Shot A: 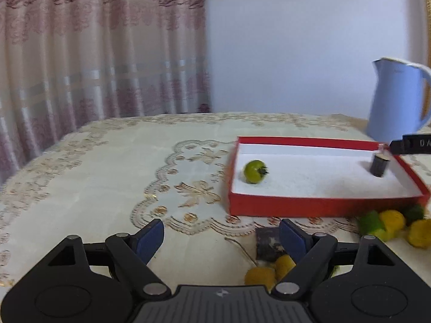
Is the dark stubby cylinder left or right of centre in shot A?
right

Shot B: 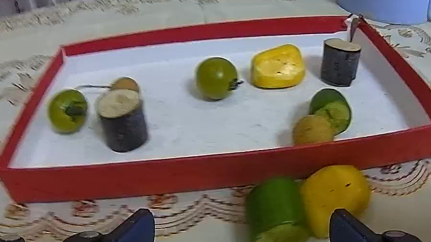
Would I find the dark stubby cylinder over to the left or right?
left

